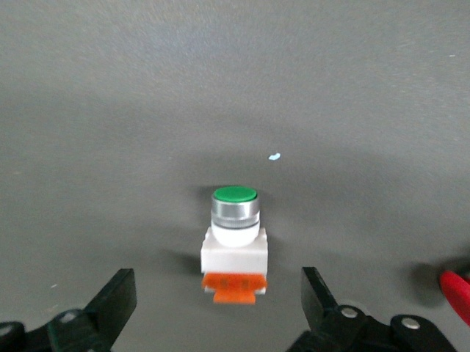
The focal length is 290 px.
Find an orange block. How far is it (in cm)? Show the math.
Pixel: (236, 289)
Edges: (234, 273), (234, 303)
Span in the image = 303 − 273 = 30 px
Physical span ≈ 1.8 cm
Depth = focal length × physical span ÷ span in the image = 290 × 1.8 ÷ 30 = 17.4 cm
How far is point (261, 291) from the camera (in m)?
0.16
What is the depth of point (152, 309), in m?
0.20
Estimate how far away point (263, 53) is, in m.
0.15
